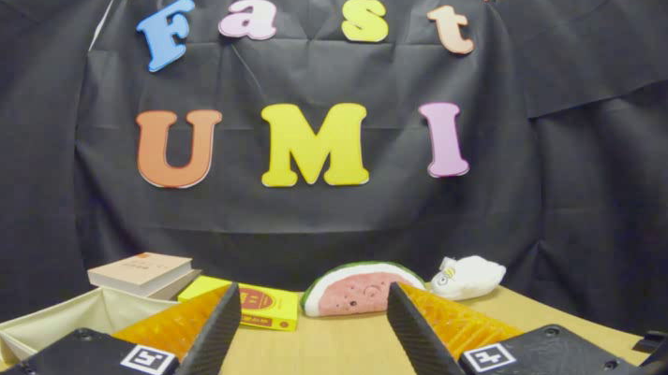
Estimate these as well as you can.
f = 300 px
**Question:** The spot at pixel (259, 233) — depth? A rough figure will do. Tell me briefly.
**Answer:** Looks like 38 inches.

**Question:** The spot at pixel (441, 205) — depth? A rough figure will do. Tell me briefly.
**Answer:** Looks like 41 inches.

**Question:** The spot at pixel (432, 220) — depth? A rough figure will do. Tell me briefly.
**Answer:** Looks like 41 inches.

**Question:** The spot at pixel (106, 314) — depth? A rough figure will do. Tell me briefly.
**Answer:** Looks like 13 inches.

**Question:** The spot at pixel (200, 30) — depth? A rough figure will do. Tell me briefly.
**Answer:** Looks like 41 inches.

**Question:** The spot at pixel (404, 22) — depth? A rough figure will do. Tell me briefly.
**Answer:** Looks like 43 inches.

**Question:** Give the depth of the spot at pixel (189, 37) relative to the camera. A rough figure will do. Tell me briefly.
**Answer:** 40 inches from the camera.

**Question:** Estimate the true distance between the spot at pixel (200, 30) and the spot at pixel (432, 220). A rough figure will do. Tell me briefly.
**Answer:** Looks like 51 inches.

